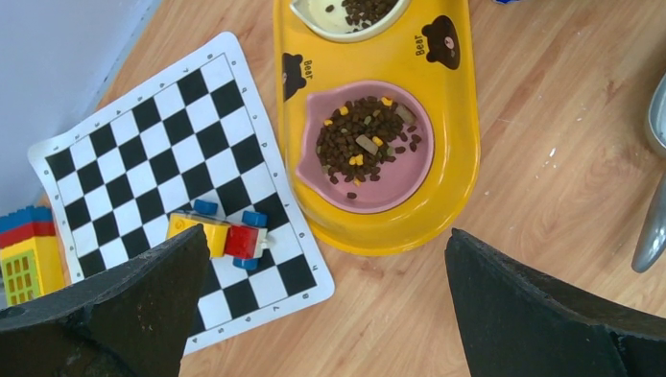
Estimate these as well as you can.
- Does the black-and-white chequered mat located at 155,146 appear deeper in the image than the yellow oval double-bowl feeder located at 453,146? Reply YES or NO.
- YES
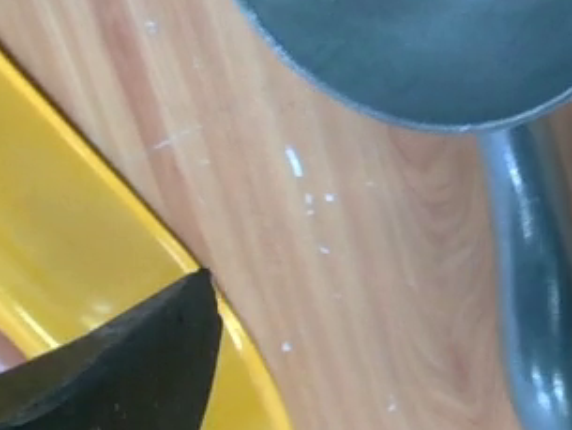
- Does the spot at 359,151 appear deeper in the image than the spot at 122,66? Reply YES or NO.
- NO
